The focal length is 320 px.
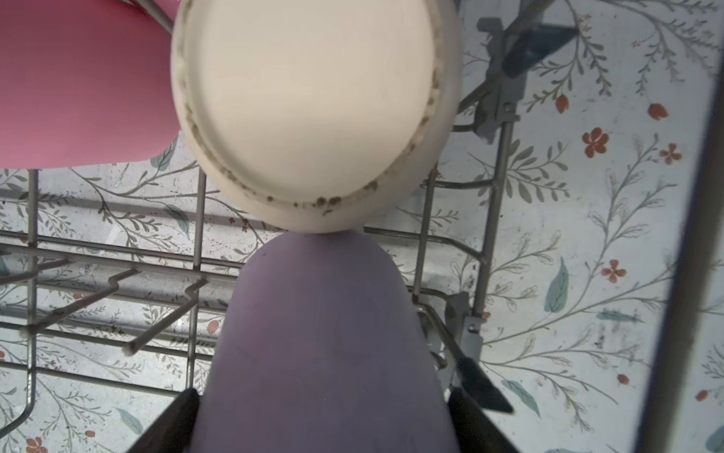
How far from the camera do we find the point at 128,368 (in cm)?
22.0

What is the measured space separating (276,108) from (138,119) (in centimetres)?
10.2

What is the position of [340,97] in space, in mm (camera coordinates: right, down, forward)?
(-6, -30, 80)

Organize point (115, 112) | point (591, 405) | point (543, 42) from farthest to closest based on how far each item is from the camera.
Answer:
1. point (591, 405)
2. point (115, 112)
3. point (543, 42)

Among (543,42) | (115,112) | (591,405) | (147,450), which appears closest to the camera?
(147,450)

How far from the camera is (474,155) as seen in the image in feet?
0.715

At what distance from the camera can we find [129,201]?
0.688ft

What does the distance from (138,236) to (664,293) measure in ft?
1.174

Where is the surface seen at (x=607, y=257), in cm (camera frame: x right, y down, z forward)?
(15.8, 1.9, 22.7)

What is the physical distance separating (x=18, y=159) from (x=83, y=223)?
0.450 feet

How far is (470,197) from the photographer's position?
0.722 ft

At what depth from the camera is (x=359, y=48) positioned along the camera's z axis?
78mm

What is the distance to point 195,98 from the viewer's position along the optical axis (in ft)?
0.257

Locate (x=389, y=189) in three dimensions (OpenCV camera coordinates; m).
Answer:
(0.007, -0.009, 0.084)

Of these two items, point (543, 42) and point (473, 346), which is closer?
point (543, 42)

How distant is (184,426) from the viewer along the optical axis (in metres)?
0.079

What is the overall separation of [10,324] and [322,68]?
0.311 meters

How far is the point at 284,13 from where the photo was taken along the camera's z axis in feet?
0.250

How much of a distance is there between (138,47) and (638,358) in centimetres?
33.8

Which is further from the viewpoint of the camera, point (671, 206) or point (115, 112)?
point (671, 206)

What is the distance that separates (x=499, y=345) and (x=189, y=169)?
0.243 metres

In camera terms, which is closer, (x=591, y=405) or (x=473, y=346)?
(x=473, y=346)

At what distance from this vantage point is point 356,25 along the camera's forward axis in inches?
3.03
